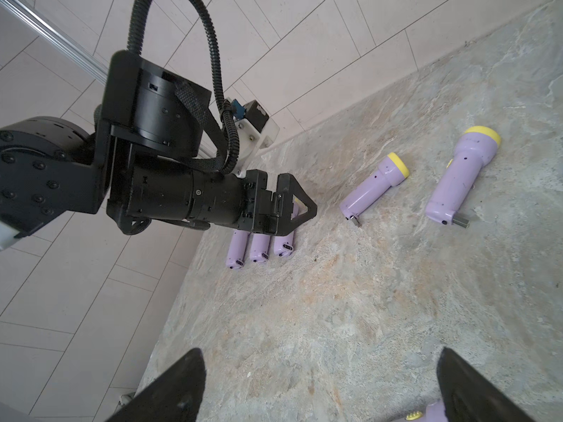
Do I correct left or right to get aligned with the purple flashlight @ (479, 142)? right
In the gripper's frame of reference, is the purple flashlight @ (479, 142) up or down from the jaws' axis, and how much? 1.6 in up
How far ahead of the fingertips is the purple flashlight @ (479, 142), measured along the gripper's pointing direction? 9.6 in
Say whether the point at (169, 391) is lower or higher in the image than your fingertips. lower
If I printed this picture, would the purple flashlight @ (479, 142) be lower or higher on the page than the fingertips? higher
